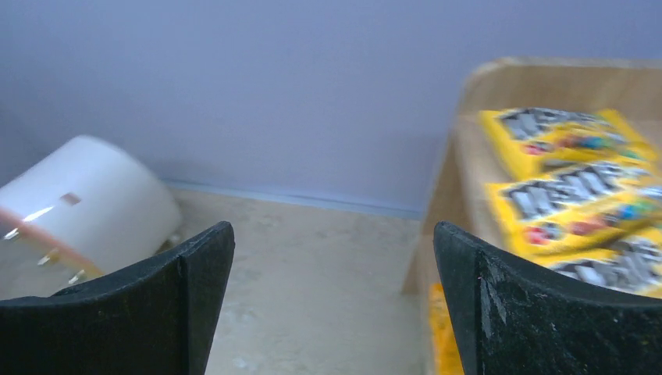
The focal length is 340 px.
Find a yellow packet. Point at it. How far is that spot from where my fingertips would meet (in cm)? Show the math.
Where the fingertips would meet: pixel (333, 227), depth ≈ 15.0 cm
Yellow packet: pixel (543, 138), depth ≈ 25.7 cm
Forward = object depth − fingertip depth = 25.7 − 15.0 = 10.7 cm
Right of the fingertips ≈ 15.9 cm
Down from the fingertips ≈ -5.7 cm
Total distance = √(forward² + right² + down²) = √(10.7² + 15.9² + (-5.7)²) = 20.0 cm
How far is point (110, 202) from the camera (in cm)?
52.5
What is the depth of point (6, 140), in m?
0.773
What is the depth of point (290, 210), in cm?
77.6
